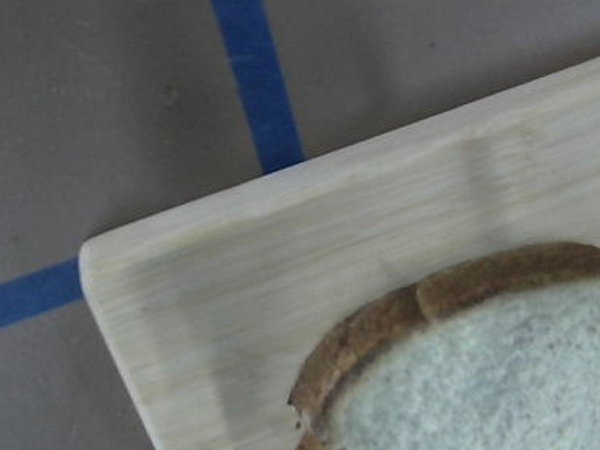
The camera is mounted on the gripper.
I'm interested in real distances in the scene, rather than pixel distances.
**Distance from pixel [453, 345] to pixel [196, 300]?**
about 2.3 inches

**Would you say pixel [453, 345] sits under 10 inches away from the camera? Answer yes or no.**
yes

**Estimate the camera's range to pixel [375, 11].**
about 6.2 inches

